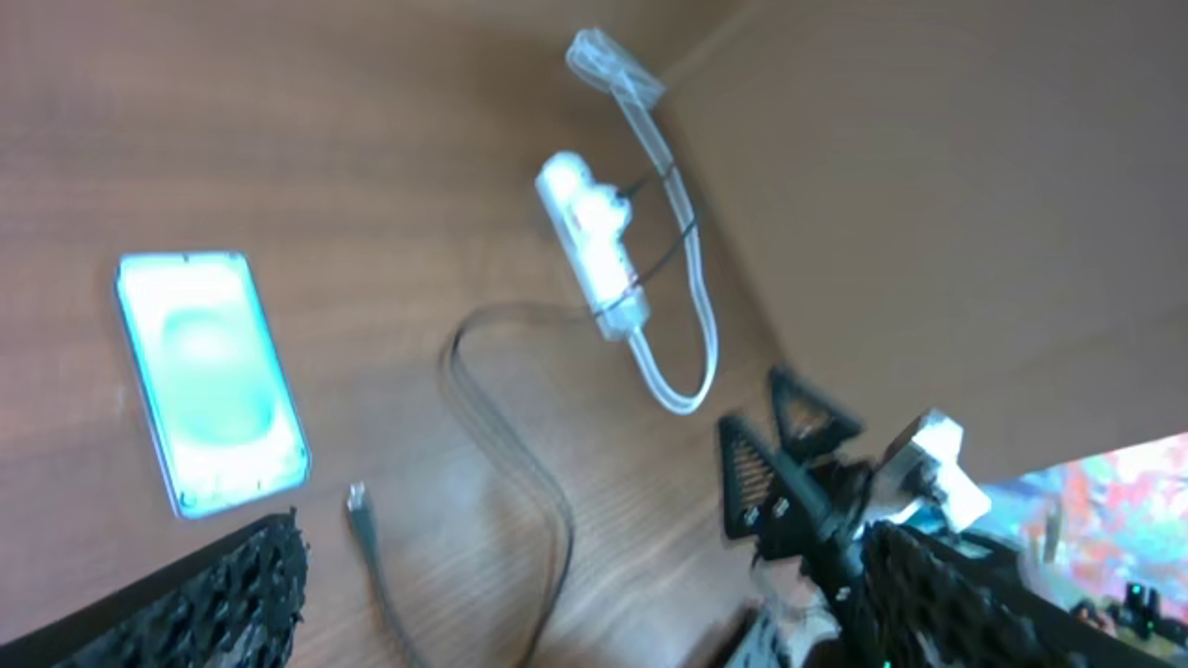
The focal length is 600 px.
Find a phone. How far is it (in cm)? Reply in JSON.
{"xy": [232, 451], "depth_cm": 33.8}
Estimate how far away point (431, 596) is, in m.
0.389
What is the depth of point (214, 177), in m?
0.400
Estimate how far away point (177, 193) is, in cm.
37.7
